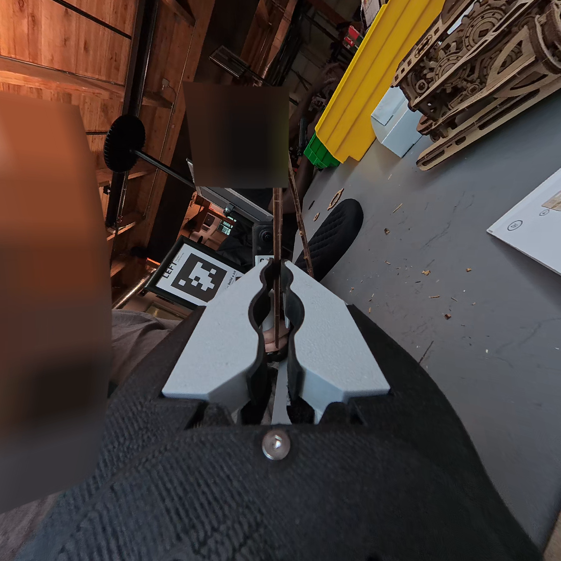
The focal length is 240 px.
Q1. Pick the farther one: point <187, 419> or point <507, 124>.
A1. point <507, 124>

Q2. ok so point <346, 62> and point <541, 128>, which one is further away from the camera in this shot
A2. point <346, 62>

Q3. distance from camera to point <322, 183> in centimetres?
A3. 78.2

Q4. What depth would a depth sensor at the camera report for point <405, 35> in centimetres?
A4. 35.8

Q5. Guess how far point <377, 75> is from the lens. Give it in centimetres.
A5. 38.7

Q6. how far between point <405, 35> and point <541, 128>
Give it in centimetres.
A6. 35.7

